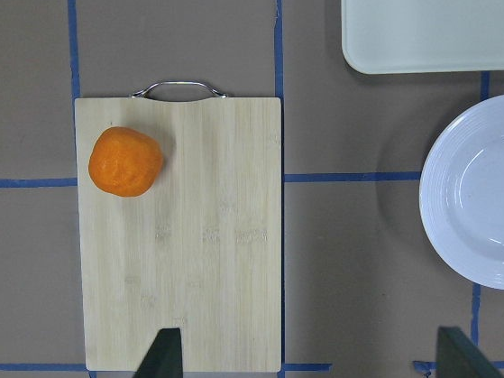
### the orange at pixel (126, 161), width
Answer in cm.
Around 7.1 centimetres, I'd say.

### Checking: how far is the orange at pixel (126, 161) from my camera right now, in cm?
42.4 centimetres or so.

